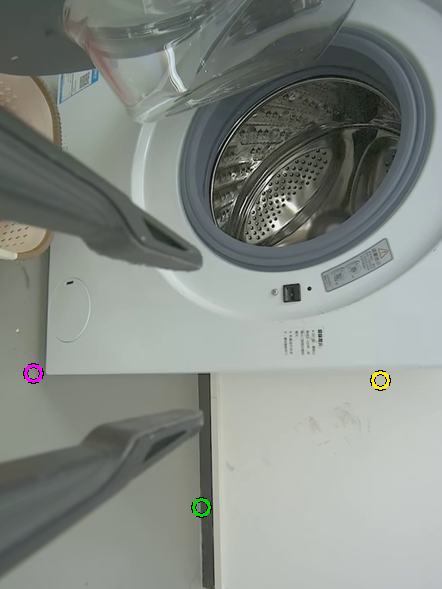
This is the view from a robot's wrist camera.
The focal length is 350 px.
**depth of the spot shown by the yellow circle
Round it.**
The spot shown by the yellow circle sits about 36 inches away.

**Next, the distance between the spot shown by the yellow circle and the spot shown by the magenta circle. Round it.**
That's roughly 32 inches.

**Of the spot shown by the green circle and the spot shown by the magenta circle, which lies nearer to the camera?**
Closer: the spot shown by the magenta circle

